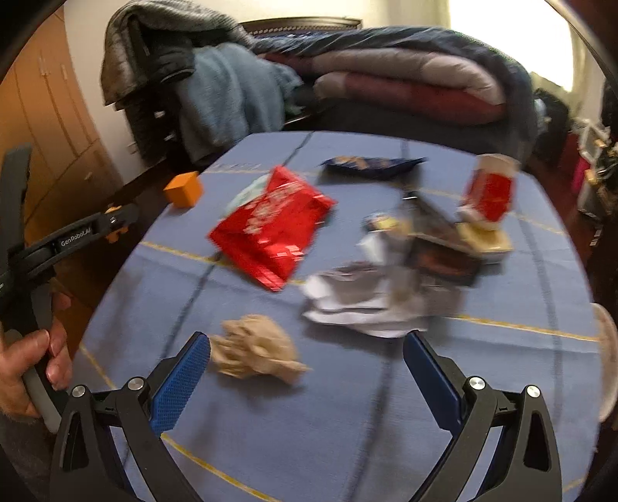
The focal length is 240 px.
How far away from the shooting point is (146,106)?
644 millimetres

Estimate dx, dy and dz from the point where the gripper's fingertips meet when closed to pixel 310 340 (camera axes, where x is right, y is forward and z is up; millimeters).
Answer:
(3, 27, -15)

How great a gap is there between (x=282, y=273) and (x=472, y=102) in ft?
1.580

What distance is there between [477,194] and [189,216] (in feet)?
1.049

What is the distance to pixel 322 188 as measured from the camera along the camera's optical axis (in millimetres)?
264

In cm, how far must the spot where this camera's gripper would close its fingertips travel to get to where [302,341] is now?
3.2

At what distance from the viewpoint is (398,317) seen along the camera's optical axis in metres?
0.136

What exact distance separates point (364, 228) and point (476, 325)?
13.2 centimetres

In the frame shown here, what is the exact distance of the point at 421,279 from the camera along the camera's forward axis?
13.0cm

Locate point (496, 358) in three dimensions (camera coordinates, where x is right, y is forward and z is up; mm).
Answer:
(140, 120, -68)

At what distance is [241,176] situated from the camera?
1.018 ft

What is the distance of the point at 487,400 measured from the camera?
51 mm

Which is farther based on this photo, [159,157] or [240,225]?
[159,157]

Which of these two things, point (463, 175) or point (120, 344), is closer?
point (120, 344)

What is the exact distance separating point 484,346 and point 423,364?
0.308ft

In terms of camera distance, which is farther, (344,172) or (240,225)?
(344,172)

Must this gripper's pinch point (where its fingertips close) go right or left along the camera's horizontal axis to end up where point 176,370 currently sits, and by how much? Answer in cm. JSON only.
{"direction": "left", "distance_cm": 5.1}

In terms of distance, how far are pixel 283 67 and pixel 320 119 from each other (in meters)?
0.226

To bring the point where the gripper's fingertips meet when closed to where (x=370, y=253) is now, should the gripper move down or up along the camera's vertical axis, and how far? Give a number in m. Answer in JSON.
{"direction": "up", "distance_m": 0.044}

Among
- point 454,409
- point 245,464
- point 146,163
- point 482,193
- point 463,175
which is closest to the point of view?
point 454,409

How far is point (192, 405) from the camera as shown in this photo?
0.133 metres

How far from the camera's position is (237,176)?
0.312m

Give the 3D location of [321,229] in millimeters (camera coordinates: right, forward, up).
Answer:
(16, 220, 33)

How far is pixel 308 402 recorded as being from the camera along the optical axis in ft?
0.427

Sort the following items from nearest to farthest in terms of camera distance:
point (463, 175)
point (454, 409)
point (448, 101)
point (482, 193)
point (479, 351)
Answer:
point (454, 409) → point (479, 351) → point (482, 193) → point (463, 175) → point (448, 101)

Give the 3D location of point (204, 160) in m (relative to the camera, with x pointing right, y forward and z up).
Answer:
(-0.274, 0.561, 0.286)

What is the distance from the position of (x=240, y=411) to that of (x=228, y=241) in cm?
13.7
